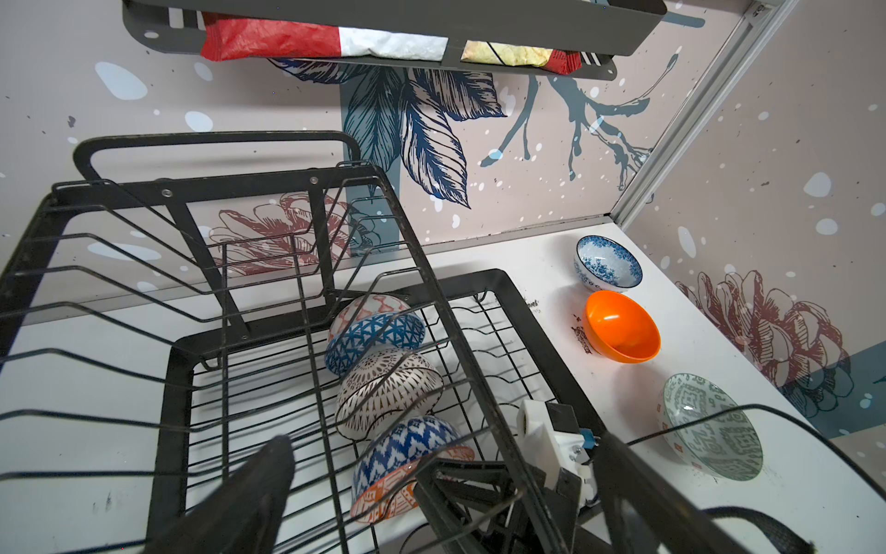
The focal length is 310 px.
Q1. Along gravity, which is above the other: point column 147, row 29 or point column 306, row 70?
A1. point column 147, row 29

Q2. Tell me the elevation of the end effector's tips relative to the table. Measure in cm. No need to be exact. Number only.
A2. 29

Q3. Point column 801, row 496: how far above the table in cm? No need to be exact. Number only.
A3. 0

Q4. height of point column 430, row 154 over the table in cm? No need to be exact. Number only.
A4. 15

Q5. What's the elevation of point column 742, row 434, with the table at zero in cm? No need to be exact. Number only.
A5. 5

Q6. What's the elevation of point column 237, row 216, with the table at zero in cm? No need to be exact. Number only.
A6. 8

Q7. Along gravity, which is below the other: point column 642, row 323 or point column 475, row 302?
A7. point column 475, row 302

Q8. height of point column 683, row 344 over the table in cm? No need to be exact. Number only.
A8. 0

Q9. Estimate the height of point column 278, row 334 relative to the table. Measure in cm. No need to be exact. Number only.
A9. 4

